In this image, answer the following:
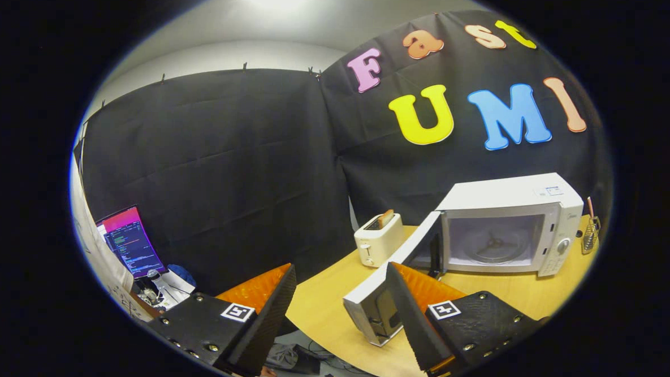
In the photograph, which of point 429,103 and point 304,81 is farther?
point 304,81

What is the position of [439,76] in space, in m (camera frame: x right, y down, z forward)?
(0.486, -0.617, 0.613)

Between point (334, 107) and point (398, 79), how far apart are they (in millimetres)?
502

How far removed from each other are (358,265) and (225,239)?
2.081 ft

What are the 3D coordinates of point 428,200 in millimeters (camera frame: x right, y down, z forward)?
(468, 66, 848)

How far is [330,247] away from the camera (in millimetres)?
1070

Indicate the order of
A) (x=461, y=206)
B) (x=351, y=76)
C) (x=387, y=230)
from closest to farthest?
(x=461, y=206)
(x=387, y=230)
(x=351, y=76)

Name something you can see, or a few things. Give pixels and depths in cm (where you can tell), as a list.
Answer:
- turntable hub [492,244]: 37.1 cm
- microwave door [376,285]
- white toaster [378,238]: 56.9 cm
- small wire rack [591,235]
- black cloth wall [212,169]: 75.1 cm
- round wooden table [325,311]: 43.1 cm

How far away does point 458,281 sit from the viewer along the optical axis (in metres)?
0.364

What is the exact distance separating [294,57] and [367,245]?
1870 millimetres

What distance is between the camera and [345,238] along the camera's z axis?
114.0 centimetres

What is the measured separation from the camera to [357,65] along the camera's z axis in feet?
3.043

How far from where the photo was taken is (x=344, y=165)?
120.9 cm

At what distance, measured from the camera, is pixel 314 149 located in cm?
107.9

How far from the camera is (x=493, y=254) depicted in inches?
13.15

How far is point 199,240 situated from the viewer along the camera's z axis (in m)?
0.679

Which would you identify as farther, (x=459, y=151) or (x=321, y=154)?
(x=321, y=154)

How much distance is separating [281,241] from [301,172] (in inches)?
17.37
